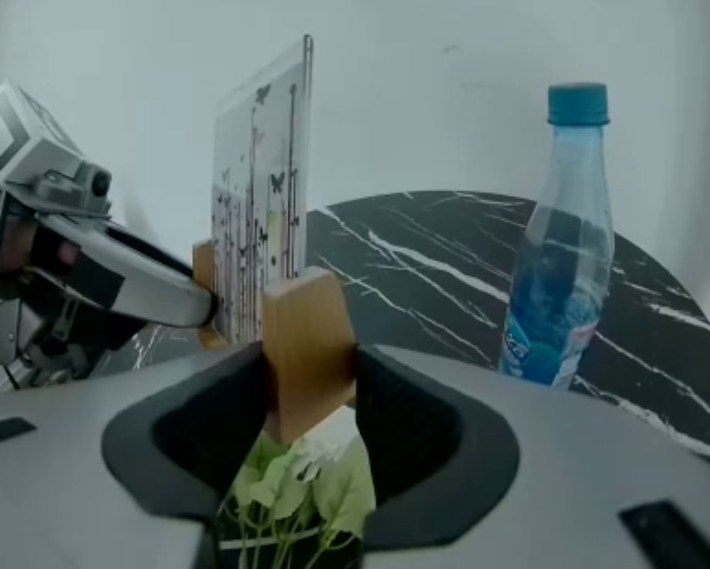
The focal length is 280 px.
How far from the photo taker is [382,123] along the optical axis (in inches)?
20.01

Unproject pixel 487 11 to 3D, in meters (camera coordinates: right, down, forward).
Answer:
(0.262, -0.458, 0.326)

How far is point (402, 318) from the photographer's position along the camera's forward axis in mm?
327

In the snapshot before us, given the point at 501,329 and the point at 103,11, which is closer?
the point at 501,329

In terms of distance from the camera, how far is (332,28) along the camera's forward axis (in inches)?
15.60

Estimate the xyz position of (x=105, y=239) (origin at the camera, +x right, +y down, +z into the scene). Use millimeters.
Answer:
(-130, -17, 110)

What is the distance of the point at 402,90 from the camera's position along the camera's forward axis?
457 millimetres

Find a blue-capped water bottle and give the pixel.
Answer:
(562,235)

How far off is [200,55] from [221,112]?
660 millimetres

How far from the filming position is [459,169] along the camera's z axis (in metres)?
0.535

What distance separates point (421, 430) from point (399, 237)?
398 millimetres

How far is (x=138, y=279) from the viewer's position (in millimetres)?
111

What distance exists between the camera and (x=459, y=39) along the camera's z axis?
37.1 centimetres

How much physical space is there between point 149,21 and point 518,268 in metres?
0.986

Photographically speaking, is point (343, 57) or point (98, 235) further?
point (343, 57)

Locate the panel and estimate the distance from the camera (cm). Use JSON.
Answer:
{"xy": [265, 189], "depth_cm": 10.3}

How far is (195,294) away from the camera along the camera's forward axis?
0.131 meters

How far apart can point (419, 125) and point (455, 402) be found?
0.553 meters

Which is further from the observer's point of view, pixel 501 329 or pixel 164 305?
pixel 501 329
